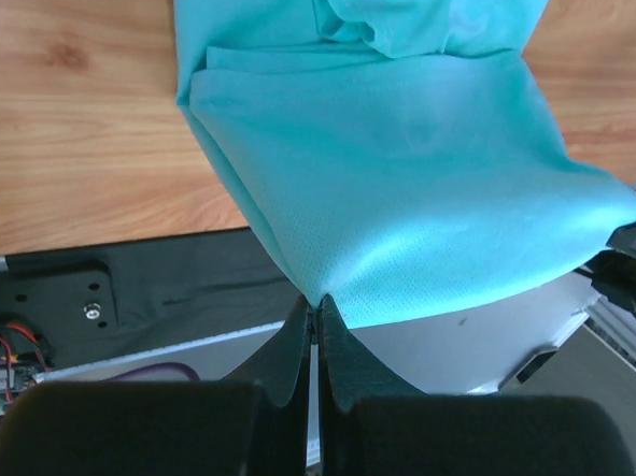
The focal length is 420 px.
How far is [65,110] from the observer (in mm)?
204

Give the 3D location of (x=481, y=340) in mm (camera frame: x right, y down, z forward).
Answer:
(264, 165, 671)

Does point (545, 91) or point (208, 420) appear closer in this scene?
point (208, 420)

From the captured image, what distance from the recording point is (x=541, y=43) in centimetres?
30.3

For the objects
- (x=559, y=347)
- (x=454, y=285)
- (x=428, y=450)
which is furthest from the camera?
(x=559, y=347)

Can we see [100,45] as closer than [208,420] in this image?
No

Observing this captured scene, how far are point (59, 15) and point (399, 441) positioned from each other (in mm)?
219

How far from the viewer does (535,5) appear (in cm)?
25.7

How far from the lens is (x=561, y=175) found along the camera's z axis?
0.233 metres

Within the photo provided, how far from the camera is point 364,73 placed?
0.234 meters

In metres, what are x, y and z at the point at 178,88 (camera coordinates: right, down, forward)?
(-0.073, -0.078, 0.220)

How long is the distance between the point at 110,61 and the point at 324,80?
0.346ft

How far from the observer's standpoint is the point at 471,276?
0.596 ft

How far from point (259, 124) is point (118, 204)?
0.360ft

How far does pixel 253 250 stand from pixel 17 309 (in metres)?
0.158

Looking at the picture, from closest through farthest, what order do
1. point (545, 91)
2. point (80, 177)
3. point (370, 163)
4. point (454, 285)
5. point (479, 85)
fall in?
1. point (454, 285)
2. point (370, 163)
3. point (80, 177)
4. point (479, 85)
5. point (545, 91)

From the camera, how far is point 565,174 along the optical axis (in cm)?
23.6

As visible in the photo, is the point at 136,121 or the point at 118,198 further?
the point at 118,198

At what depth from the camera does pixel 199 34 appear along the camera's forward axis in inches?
7.84

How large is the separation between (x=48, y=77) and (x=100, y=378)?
246mm

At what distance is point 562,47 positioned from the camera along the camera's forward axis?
12.37 inches

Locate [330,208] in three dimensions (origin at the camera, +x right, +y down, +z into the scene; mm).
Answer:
(5, -11, 166)

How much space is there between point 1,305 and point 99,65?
0.543 ft
